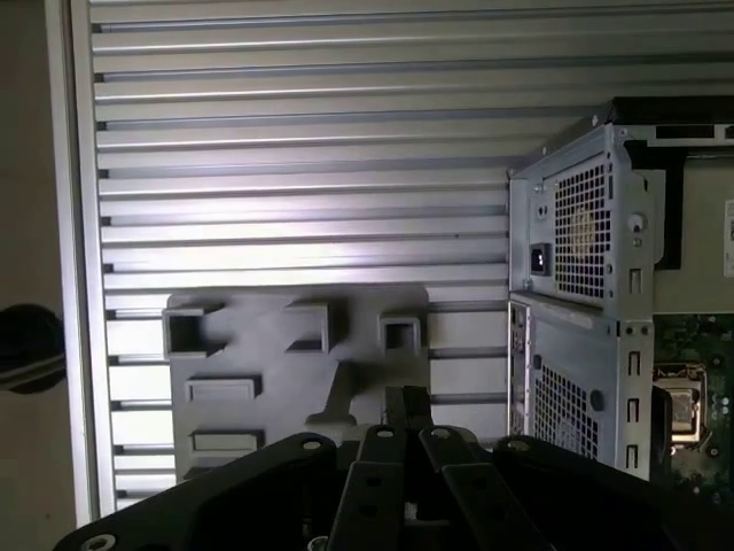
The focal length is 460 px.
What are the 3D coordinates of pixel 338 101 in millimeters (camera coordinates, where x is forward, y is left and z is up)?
(368, 23, 145)

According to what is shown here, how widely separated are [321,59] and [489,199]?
0.582 ft

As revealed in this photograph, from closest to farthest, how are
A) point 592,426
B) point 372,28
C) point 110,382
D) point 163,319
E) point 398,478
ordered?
1. point 398,478
2. point 592,426
3. point 163,319
4. point 372,28
5. point 110,382

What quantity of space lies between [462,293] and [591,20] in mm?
240

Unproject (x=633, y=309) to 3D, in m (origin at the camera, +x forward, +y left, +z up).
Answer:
(0.205, -0.122, -0.013)

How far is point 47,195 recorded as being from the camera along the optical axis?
1182 mm

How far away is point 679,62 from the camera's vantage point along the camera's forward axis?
1.174 ft

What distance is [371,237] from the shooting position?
375 millimetres

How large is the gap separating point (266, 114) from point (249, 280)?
5.42 inches

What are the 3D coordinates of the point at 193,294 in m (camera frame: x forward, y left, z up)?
(0.379, 0.146, -0.012)

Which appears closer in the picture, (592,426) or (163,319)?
(592,426)

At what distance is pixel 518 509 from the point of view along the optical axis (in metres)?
0.081

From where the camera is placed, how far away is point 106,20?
0.371 metres

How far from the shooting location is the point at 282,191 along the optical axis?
0.375m

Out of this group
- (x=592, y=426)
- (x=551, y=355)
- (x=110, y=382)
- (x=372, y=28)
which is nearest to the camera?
(x=592, y=426)

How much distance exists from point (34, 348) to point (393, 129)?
124.5cm

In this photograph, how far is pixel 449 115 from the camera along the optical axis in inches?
14.42

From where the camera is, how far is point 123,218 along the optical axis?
384 mm

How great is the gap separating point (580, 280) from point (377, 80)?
222 mm

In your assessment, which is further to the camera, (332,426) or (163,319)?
(163,319)

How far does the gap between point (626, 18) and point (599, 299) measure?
0.847 feet

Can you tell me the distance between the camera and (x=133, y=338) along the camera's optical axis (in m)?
0.386

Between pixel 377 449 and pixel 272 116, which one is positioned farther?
pixel 272 116
